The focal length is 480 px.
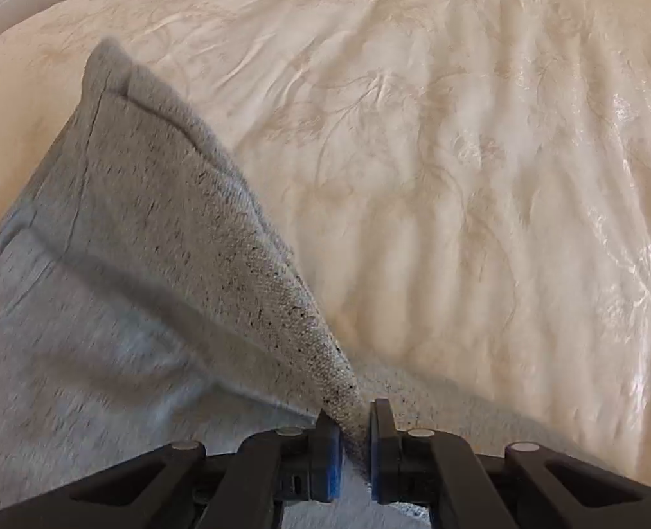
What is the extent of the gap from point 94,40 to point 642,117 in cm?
53.4

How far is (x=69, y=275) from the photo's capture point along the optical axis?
0.846ft

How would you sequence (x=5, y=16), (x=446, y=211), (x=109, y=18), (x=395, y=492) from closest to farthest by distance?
(x=395, y=492), (x=446, y=211), (x=109, y=18), (x=5, y=16)

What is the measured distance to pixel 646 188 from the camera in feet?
1.077

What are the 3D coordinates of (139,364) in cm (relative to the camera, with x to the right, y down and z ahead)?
(-10.2, 5.2, 24.1)

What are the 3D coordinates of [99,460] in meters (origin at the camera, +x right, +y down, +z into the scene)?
(-0.123, 0.101, 0.218)

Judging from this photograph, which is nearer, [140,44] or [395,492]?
[395,492]

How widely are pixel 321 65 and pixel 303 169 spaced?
108 millimetres

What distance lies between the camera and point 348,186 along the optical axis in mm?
322

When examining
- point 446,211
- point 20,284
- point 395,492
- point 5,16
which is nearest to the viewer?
point 395,492

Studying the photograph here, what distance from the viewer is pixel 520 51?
39.0 cm

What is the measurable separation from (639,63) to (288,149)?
43.1cm

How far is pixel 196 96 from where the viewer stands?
1.147ft

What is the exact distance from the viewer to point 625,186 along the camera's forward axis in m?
0.325

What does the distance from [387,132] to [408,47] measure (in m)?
0.104

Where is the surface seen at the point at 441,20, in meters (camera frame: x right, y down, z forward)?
(0.105, -0.234, 0.402)

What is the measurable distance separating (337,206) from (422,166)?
0.070m

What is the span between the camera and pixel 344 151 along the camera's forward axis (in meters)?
0.334

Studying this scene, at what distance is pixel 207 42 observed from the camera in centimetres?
38.0

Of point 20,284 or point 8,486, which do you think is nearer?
point 8,486

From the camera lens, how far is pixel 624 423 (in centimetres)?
24.4

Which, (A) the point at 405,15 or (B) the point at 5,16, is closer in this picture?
(A) the point at 405,15

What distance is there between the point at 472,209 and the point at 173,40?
0.296 meters
